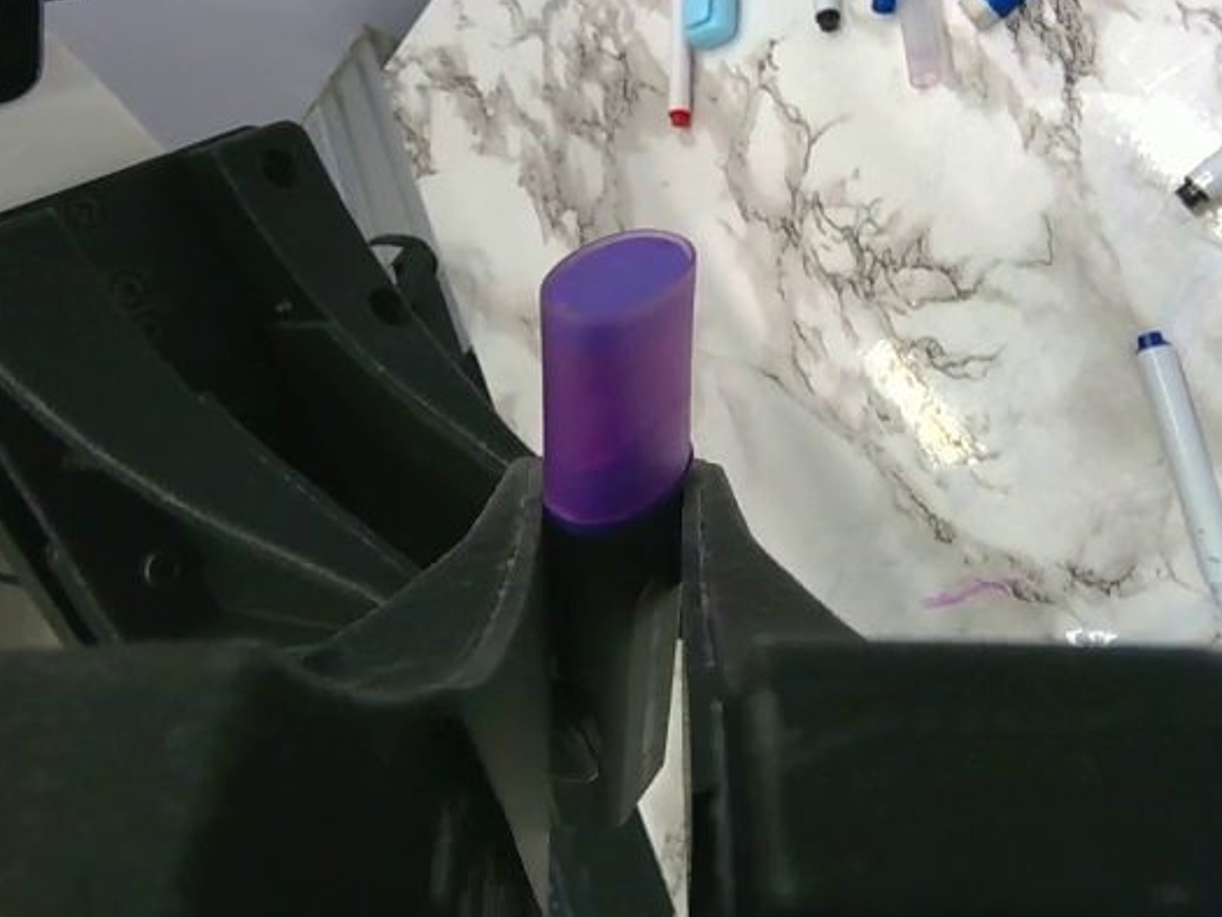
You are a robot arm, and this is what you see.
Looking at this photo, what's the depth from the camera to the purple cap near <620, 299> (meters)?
~0.108 m
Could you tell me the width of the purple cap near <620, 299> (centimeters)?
~1.9 cm
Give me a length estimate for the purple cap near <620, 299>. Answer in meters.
~0.037 m
